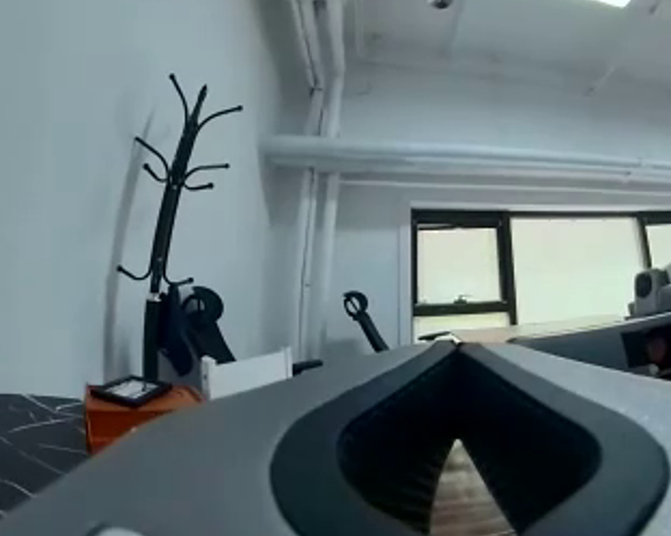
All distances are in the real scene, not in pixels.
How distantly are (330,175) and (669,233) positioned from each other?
12.850 ft

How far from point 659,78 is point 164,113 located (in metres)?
4.49

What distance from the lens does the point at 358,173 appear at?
266.8cm

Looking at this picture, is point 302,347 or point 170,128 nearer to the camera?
point 170,128

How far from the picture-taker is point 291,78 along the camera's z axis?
105.02 inches

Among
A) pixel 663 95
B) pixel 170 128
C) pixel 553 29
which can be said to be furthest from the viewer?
pixel 663 95

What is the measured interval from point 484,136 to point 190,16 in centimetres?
229.5

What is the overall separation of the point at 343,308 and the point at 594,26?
3.36 metres

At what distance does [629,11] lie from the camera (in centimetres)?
137.9

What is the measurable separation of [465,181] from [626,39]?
217.9cm

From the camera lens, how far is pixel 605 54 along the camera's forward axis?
1.93 m

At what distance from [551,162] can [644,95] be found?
210.5 centimetres

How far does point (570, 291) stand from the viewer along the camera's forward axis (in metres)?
2.64

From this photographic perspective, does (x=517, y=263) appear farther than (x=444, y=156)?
Yes

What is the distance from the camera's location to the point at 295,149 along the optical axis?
230.2 centimetres

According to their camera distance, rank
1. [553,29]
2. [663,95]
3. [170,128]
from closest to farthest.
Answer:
[170,128], [553,29], [663,95]

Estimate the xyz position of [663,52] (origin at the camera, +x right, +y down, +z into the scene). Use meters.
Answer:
(3.121, -2.052, 1.592)

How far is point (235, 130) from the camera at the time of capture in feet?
6.37

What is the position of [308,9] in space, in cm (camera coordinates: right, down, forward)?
(-30.0, -161.5, 175.7)

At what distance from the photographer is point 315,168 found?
252.6cm

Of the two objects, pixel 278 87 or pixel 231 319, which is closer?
pixel 231 319

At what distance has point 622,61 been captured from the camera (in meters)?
1.92

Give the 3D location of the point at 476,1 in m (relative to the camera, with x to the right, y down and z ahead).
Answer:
(0.989, -2.154, 1.871)
